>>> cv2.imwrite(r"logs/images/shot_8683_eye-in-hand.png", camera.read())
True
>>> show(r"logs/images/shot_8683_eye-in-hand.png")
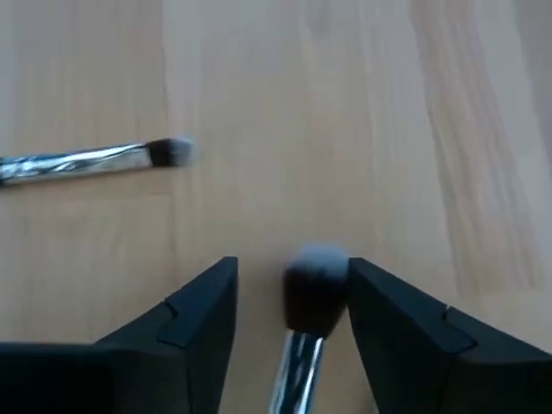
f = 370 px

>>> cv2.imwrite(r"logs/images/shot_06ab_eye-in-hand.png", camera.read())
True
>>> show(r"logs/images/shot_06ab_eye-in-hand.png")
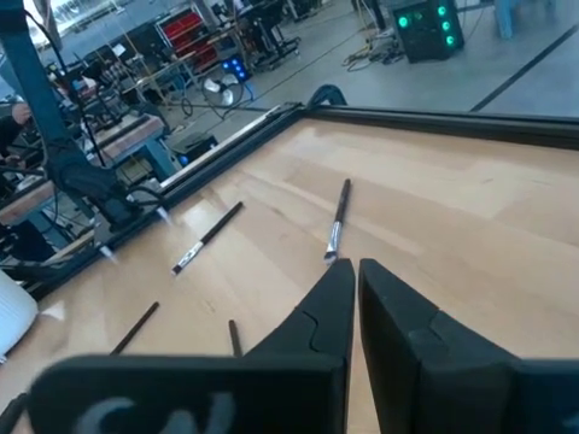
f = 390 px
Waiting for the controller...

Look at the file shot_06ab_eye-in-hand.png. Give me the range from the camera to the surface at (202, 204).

Roughly 64.1 cm

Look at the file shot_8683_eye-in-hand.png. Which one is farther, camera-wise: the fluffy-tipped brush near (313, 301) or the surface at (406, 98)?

The surface at (406, 98)

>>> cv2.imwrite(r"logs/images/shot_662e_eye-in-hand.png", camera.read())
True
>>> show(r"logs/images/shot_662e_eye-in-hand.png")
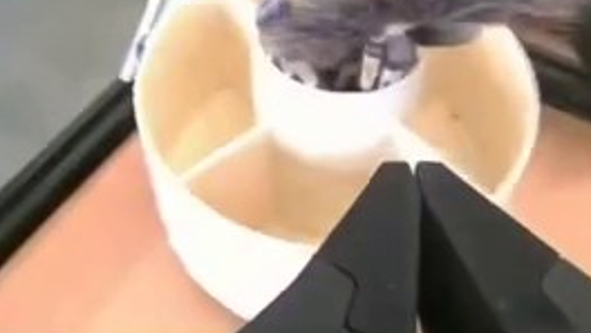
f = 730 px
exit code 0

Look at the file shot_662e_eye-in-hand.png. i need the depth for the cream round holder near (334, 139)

Roughly 24.0 cm

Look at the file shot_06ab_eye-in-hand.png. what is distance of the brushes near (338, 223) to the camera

Roughly 39.6 cm

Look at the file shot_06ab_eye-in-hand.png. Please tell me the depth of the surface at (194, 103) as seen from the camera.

Roughly 422.4 cm

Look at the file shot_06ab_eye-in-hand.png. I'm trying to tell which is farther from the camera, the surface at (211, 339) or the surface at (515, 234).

The surface at (211, 339)

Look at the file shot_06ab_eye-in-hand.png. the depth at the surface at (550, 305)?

Roughly 21.8 cm

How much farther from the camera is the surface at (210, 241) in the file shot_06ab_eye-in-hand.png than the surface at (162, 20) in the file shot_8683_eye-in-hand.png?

39.1 cm

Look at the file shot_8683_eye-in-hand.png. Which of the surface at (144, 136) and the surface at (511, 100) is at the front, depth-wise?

The surface at (144, 136)

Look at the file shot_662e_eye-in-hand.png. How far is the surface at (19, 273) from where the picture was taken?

Roughly 31.4 cm

